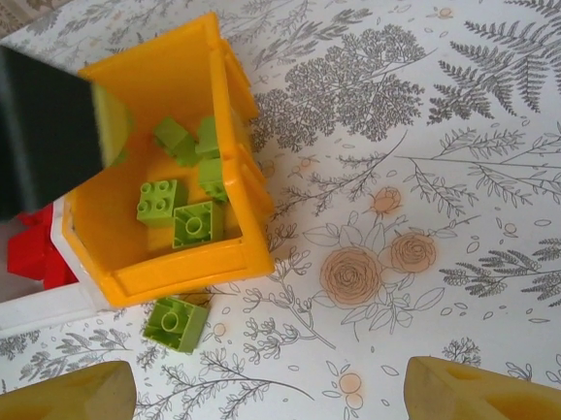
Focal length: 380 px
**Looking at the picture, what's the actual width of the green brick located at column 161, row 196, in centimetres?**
3.5cm

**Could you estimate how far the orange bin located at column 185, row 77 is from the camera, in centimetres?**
29.5cm

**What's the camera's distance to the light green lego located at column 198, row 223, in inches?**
11.0in

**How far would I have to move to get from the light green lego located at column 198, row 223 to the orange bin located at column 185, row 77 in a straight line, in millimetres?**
117mm

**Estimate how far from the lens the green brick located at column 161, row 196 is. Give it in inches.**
11.5in

